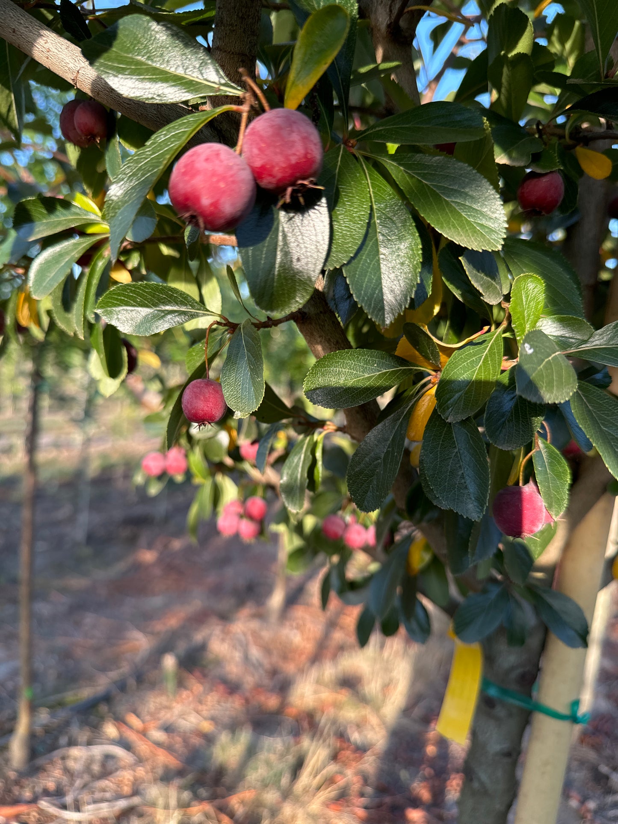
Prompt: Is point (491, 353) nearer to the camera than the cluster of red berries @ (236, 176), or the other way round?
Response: The cluster of red berries @ (236, 176).

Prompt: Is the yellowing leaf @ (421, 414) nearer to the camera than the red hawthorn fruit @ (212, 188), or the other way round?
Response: The red hawthorn fruit.

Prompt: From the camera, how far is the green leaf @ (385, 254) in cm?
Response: I'd estimate 19.7cm.

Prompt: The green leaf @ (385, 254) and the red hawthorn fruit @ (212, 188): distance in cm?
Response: About 4.8cm, straight-line.

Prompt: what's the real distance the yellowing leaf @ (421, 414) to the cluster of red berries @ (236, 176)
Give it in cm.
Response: About 9.6cm apart.

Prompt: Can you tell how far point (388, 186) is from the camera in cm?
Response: Roughly 20.2cm from the viewpoint.

